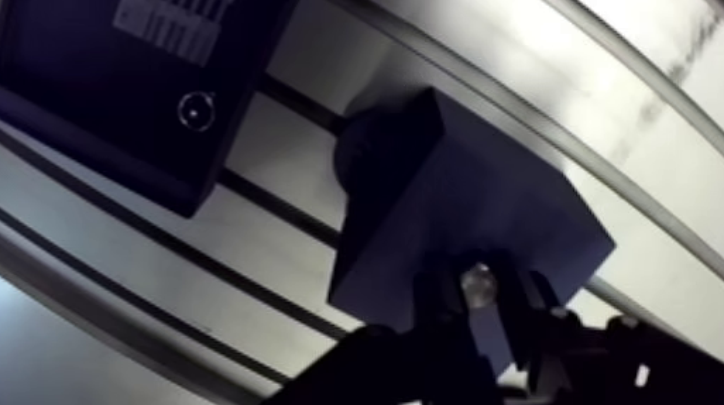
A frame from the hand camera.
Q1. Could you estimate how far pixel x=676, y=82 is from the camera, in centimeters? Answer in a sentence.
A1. From where the picture was taken, pixel x=676, y=82 is about 21.2 centimeters away.

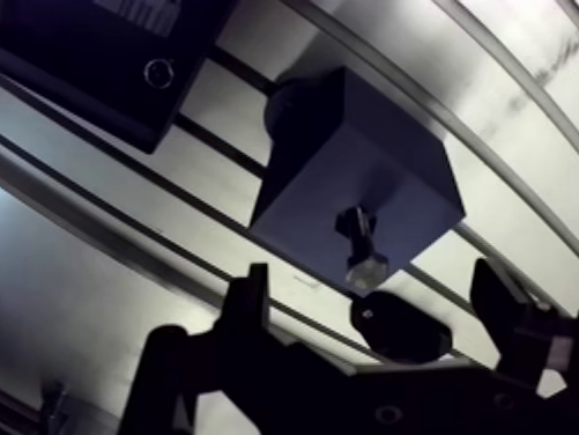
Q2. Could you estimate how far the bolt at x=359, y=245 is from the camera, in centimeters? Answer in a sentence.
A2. From where the picture was taken, the bolt at x=359, y=245 is about 18.7 centimeters away.

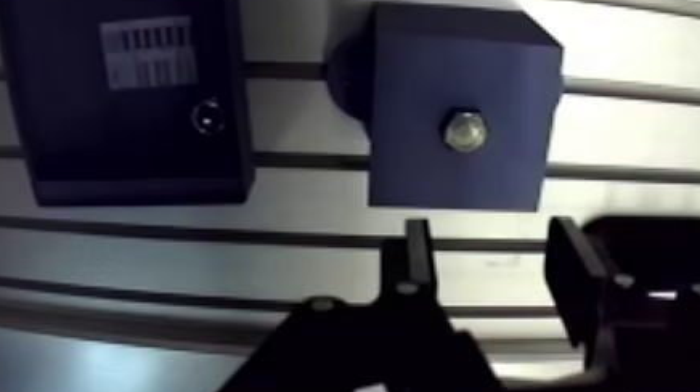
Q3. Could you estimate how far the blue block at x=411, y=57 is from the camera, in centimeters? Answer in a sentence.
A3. From where the picture was taken, the blue block at x=411, y=57 is about 23.1 centimeters away.

